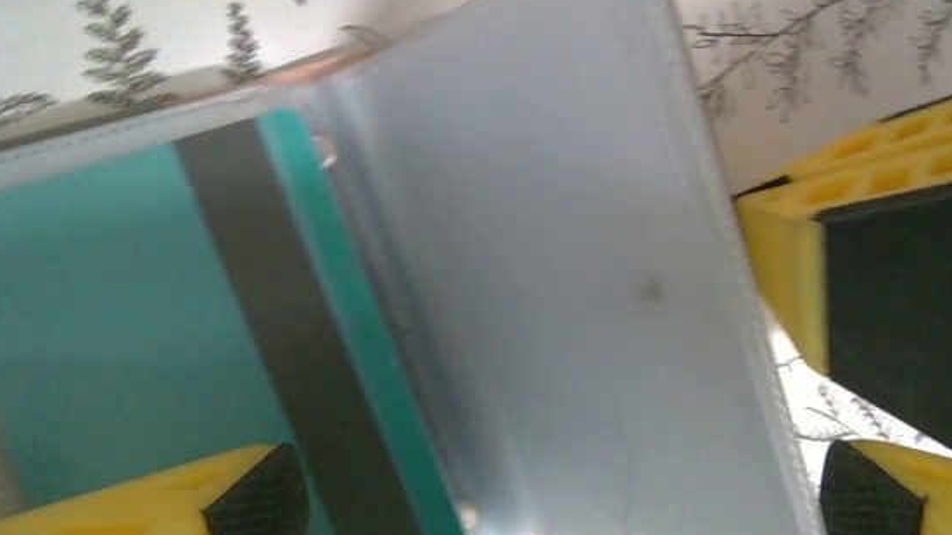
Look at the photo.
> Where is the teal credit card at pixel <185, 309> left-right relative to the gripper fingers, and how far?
0.058m to the left.
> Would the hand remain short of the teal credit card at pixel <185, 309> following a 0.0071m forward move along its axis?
Yes.
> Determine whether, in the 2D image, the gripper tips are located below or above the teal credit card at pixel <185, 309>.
Below.
